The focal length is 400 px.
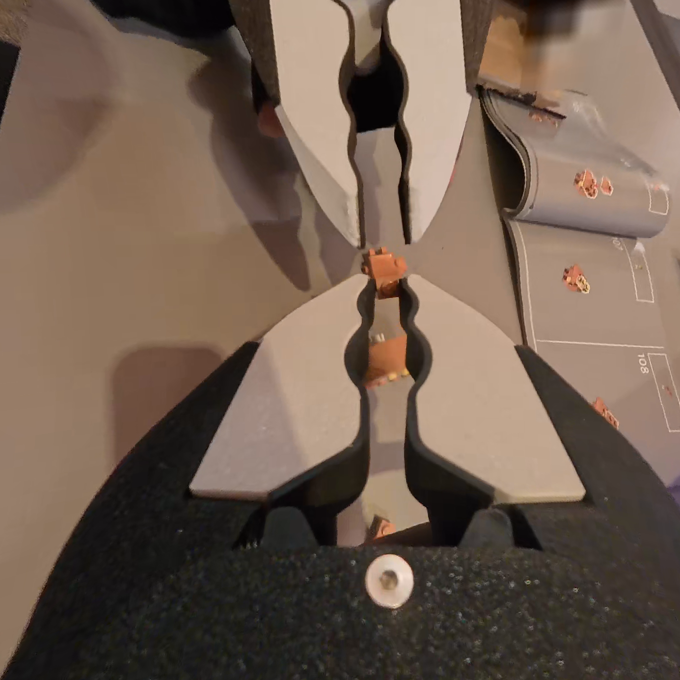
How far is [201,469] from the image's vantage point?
7.2 centimetres

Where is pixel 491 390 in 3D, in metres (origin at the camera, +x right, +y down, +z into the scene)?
(0.033, 0.010, 0.081)

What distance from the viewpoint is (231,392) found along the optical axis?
0.280ft

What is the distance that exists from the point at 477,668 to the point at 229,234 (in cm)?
22.3

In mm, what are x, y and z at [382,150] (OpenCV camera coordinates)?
(32, -136, 270)

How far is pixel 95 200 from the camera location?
0.22 m

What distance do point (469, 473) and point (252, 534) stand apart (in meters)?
0.04

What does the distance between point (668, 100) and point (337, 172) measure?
0.47 meters

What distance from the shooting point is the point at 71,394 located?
0.20 metres

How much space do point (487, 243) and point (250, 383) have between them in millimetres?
231

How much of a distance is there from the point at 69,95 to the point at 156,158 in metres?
0.06

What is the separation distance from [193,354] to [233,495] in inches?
6.03

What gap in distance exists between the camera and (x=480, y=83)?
295 mm

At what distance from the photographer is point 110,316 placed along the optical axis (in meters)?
0.21

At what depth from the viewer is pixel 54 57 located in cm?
23.9

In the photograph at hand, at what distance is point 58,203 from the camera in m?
0.22

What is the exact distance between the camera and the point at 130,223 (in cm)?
22.2

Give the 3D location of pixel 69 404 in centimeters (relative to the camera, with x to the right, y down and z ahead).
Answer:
(-11.6, 2.7, 19.4)
